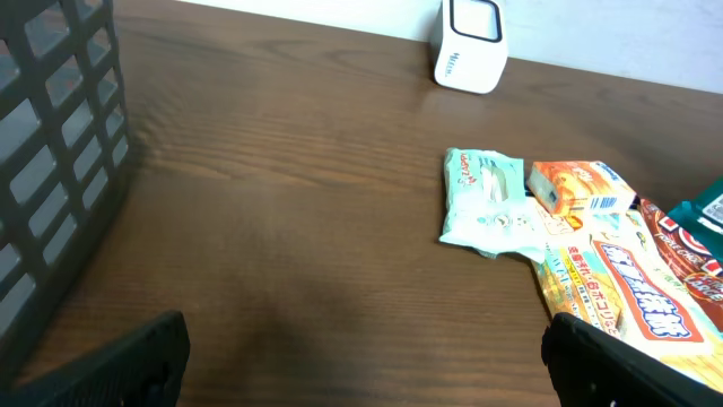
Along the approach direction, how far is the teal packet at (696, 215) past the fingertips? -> about 23.4 cm
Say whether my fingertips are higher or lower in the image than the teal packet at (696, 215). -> lower
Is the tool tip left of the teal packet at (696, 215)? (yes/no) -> yes
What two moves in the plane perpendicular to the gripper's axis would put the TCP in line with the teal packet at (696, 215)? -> right: 31.6 cm, down: 8.8 cm
